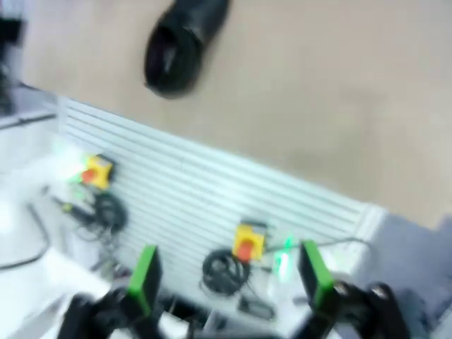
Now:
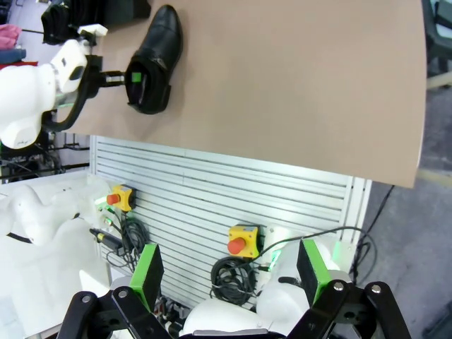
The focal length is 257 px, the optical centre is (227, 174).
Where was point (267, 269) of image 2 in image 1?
[270, 270]
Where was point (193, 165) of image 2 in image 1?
[196, 148]
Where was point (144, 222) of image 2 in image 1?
[123, 200]
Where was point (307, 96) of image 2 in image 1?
[370, 122]
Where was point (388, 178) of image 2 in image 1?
[417, 217]
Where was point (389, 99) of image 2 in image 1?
[442, 147]
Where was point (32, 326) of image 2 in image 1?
out of view
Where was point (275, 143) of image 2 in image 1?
[322, 162]
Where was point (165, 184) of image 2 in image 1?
[155, 163]
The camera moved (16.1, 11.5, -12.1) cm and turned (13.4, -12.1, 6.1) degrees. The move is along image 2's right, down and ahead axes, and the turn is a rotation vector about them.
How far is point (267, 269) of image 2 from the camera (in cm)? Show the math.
Match in image 1: (270, 270)
Lens distortion: too large to triangulate
Estimated depth ≈ 64.6 cm
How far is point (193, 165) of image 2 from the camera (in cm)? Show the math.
Match in image 1: (196, 148)
Lens distortion: small
Corrected for the turn = (196, 148) rotated by (-13.4, 12.1, -6.1) degrees = (251, 209)
Shift in x = 251 − 193 = 58 px
Pixels from centre = 251 − 227 = 24 px
Depth = (focal length × move right − pixels from centre × move ahead) ÷ shift = (257 × 16.1 − 24 × (-12.1)) ÷ 58 = (4137.7 − (-290.4)) ÷ 58 = 4428.1 ÷ 58 = 76.3 cm
